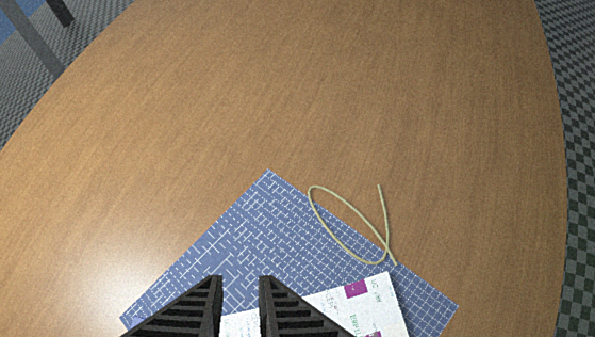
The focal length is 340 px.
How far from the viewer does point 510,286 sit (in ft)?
1.118

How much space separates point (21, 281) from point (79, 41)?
2.476 m

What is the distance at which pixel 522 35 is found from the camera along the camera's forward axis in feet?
1.876

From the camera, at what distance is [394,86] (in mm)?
530

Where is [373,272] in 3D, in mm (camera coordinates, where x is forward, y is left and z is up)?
(378, -91, -120)

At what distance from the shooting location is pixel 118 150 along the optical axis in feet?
1.763

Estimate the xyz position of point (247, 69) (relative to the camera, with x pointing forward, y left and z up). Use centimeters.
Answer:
(60.0, 8.9, 18.2)

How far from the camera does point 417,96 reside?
1.683 feet

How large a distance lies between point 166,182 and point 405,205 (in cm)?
34.5

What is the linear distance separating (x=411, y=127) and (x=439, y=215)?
14.3 centimetres

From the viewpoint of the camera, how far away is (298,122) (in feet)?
1.688

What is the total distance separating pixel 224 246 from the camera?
0.418 m

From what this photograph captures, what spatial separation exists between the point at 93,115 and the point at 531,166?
0.800 metres

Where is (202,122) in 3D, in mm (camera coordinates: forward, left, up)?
(543, 157, 78)

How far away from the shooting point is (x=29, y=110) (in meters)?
1.775

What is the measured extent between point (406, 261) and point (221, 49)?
52.5cm

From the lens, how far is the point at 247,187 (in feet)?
1.520

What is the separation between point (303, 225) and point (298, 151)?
0.114 m
